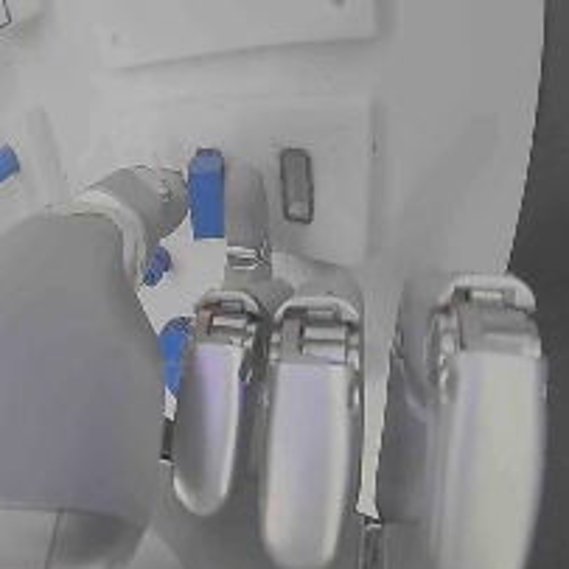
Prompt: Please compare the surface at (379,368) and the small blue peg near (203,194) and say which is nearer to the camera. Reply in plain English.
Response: The small blue peg near (203,194), I think.

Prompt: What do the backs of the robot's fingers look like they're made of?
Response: They seem to be made of smooth, silvery metal.

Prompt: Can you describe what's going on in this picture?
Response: A grey and silver robot hand reaches over a pale surface with raised white panels, with a blue rectangular block between its thumb and a finger. Next to the block, one panel has a narrow rectangular slot with a dark outline. A few other blue pieces are partly visible around and behind the hand.

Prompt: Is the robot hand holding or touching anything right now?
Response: Yes, it seems to be pinching a blue rectangular block between its thumb and a finger.

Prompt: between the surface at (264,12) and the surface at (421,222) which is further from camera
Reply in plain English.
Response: The surface at (421,222) is deeper.

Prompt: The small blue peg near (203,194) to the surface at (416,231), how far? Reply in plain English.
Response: It's about 8.0 cm.

